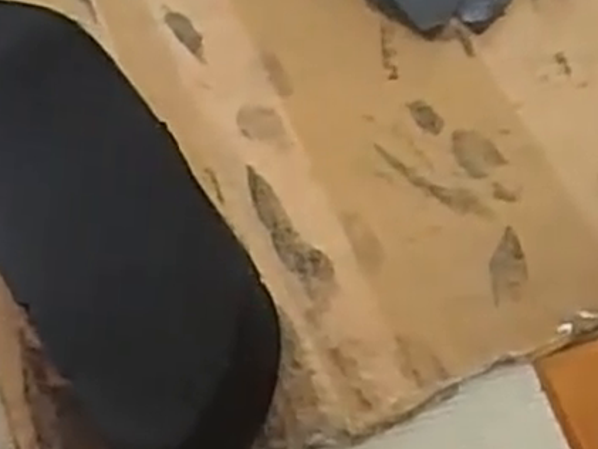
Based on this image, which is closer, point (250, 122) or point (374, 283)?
point (374, 283)

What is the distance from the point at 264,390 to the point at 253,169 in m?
0.065

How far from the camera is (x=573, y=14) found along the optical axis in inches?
12.04

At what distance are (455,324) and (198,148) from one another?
0.274ft

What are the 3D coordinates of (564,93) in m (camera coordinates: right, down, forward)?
(0.076, -0.038, 0.291)

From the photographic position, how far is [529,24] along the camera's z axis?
30.5 cm

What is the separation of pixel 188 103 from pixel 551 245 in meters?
0.107

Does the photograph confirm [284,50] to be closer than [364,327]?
No

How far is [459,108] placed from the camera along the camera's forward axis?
28.4 centimetres

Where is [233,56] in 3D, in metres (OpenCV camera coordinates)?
(-0.019, -0.049, 0.297)

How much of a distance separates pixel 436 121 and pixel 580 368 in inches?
3.07

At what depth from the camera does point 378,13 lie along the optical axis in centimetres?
30.6

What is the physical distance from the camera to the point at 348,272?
25.6cm

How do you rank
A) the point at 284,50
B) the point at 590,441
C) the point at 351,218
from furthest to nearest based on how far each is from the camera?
1. the point at 284,50
2. the point at 351,218
3. the point at 590,441

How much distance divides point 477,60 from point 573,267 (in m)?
0.073

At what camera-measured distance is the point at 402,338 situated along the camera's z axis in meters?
0.246

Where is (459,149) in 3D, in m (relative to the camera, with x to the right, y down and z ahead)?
(0.044, -0.020, 0.277)

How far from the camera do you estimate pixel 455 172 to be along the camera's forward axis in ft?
0.896

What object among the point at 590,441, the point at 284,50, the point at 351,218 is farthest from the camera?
the point at 284,50

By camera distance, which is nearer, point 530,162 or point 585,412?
point 585,412

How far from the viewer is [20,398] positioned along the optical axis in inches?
9.29

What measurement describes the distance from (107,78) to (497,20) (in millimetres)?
118

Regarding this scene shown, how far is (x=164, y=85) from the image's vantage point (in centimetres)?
29.3
